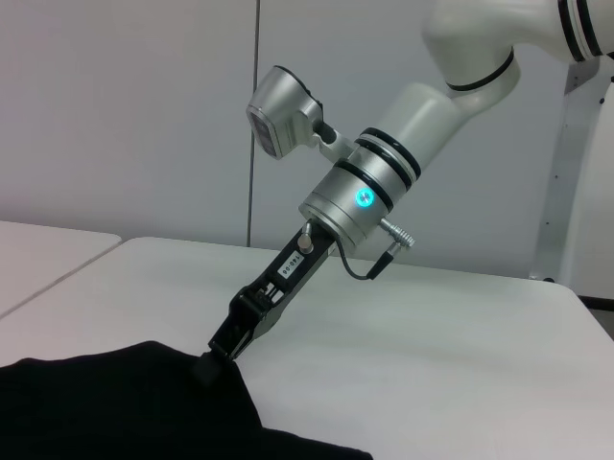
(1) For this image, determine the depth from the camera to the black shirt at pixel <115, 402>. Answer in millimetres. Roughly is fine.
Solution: It's 410mm away.
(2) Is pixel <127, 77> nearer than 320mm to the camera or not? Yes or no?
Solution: No
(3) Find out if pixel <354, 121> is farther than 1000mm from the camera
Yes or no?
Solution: No
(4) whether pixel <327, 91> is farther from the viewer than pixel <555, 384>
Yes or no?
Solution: Yes
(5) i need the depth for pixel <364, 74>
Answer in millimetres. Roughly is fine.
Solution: It's roughly 717mm from the lens.
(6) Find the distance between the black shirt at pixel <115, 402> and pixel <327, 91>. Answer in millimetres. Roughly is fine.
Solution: It's about 463mm.
